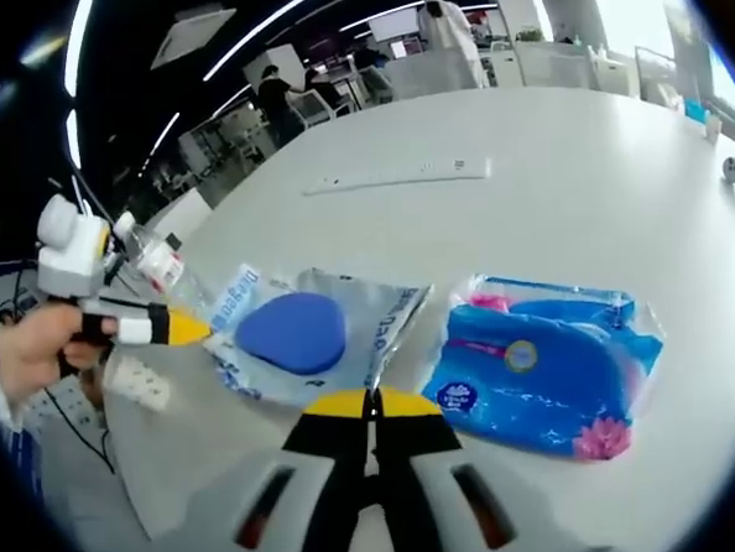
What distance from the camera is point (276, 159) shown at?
2.545ft

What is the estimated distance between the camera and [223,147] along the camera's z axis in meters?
4.419

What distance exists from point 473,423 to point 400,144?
0.449 metres

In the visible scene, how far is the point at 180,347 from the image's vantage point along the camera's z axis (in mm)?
280

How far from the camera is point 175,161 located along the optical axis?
4.003 meters

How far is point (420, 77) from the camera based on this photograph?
1055 millimetres

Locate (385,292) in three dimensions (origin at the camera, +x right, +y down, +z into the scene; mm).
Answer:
(13, 12, 189)

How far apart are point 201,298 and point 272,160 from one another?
2.136ft

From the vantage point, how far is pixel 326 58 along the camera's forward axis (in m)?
2.415

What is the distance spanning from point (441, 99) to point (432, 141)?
0.360 meters

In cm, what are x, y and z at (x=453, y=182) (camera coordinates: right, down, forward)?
(10.2, -11.1, 28.3)

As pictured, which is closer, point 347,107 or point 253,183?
point 253,183

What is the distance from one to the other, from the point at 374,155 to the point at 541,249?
0.346m

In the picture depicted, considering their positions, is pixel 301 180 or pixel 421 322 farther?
pixel 301 180

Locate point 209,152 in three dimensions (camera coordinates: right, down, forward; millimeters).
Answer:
(-3412, -2655, 4391)

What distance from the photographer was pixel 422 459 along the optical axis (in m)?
0.061

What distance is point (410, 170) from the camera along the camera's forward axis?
342mm

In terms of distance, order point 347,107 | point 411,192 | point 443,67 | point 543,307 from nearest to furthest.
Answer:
1. point 543,307
2. point 411,192
3. point 443,67
4. point 347,107

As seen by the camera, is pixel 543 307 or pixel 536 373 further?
pixel 543 307

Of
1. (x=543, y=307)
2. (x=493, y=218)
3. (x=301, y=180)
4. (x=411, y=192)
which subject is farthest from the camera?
(x=301, y=180)

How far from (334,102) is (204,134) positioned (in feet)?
12.581

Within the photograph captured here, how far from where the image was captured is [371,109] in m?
0.775

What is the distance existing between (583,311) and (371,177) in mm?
327
